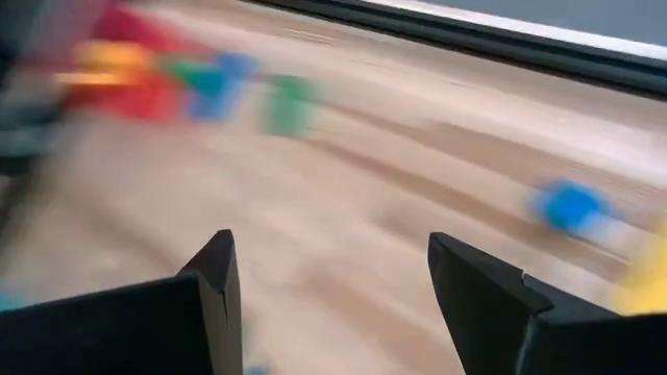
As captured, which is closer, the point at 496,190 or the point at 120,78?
the point at 496,190

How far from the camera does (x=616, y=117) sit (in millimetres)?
264

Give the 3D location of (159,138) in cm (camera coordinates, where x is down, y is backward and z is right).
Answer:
(-6.4, -42.9, -22.9)

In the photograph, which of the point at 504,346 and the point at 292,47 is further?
the point at 292,47

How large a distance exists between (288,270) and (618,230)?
27.4 cm

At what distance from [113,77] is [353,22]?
367mm

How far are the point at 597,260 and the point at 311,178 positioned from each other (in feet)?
0.813

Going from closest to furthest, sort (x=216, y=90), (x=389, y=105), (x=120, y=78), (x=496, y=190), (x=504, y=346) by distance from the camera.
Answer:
(x=504, y=346)
(x=496, y=190)
(x=389, y=105)
(x=216, y=90)
(x=120, y=78)

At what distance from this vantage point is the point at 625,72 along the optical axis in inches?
10.27

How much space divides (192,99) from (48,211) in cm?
27.4

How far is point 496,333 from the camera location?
0.071m

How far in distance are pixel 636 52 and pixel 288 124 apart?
12.09 inches

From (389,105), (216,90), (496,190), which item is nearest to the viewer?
(496,190)

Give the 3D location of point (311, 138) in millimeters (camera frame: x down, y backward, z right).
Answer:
(-52, -353, -30)

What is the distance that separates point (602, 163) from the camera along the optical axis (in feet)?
0.856

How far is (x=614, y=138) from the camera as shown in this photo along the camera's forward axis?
0.859ft

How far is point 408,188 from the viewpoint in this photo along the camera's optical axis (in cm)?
30.8

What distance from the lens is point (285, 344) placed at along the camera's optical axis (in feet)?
1.035

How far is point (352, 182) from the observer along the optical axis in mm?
327

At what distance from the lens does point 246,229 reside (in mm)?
356

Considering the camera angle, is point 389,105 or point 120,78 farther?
point 120,78

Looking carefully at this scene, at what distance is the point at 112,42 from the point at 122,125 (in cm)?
15.0

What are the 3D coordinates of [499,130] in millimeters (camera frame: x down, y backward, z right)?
(-50, -292, 138)
